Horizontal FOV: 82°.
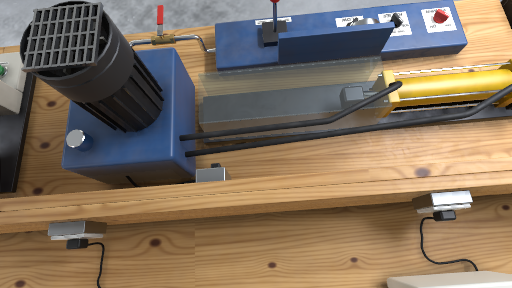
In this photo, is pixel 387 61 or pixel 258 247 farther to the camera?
pixel 387 61

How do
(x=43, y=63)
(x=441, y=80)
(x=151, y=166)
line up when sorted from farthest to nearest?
(x=441, y=80), (x=151, y=166), (x=43, y=63)

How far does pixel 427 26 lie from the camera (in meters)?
0.956

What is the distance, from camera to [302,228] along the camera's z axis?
0.847m

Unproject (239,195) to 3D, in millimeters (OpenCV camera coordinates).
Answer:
(-37, 115, 666)

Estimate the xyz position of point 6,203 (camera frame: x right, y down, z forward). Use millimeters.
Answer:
(-581, 139, 693)

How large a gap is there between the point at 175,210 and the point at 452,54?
990 mm

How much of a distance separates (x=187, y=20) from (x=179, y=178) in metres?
1.656

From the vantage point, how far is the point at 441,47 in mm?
938

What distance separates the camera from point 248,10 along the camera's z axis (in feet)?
7.148

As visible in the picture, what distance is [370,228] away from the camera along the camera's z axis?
0.836 meters

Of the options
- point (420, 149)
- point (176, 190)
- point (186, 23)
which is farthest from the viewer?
point (186, 23)

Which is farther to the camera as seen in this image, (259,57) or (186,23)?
(186,23)

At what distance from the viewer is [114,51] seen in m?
0.508

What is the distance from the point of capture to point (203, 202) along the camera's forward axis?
66.6 cm

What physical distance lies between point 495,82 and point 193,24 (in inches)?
74.38

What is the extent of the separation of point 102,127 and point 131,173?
14.3 cm

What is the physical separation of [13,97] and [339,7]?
1997 millimetres

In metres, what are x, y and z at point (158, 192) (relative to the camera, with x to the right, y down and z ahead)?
(-0.223, 0.111, 0.679)

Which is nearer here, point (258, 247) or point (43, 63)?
point (43, 63)

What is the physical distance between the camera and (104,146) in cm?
72.2

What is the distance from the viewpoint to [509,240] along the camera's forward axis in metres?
0.805

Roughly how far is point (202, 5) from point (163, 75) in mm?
1685
